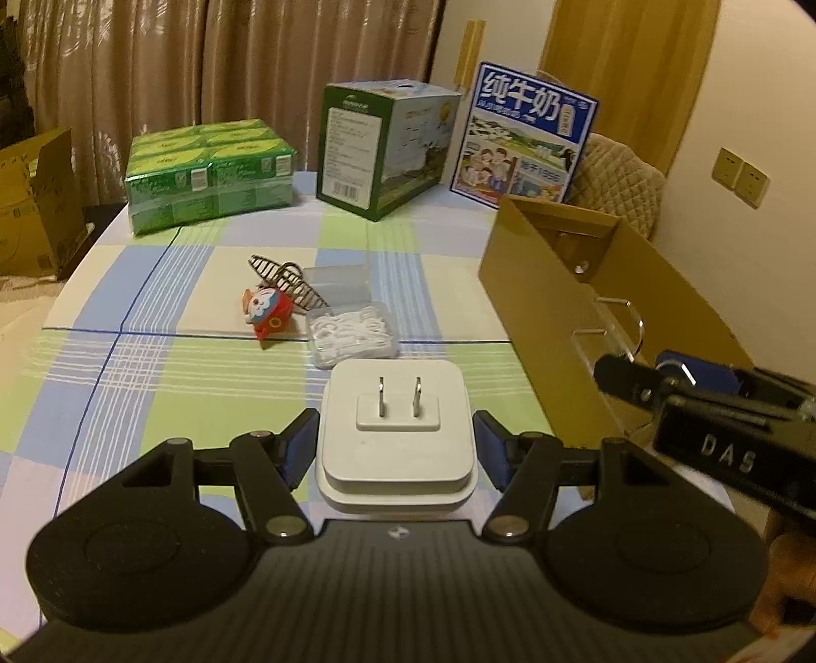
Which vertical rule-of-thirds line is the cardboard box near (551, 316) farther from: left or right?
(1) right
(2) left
2
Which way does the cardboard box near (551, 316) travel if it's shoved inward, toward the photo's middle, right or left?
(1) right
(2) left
2
